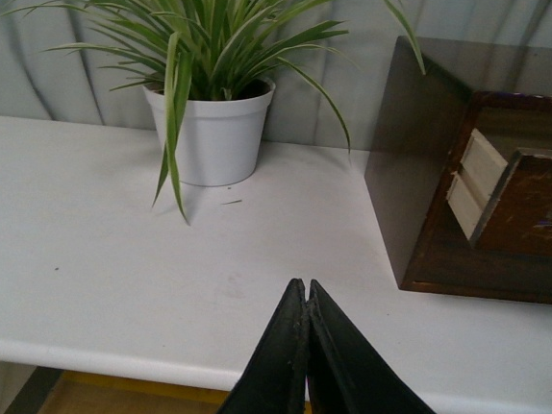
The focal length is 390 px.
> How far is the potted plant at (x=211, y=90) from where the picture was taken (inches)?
20.2 in.
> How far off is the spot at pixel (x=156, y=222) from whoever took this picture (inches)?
18.9 in.
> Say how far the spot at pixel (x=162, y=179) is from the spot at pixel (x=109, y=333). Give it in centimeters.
18.7 cm.
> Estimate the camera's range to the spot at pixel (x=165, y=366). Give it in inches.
12.3 in.
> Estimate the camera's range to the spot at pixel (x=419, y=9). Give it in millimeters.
553 mm.
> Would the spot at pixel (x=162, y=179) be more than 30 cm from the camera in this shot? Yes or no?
Yes.
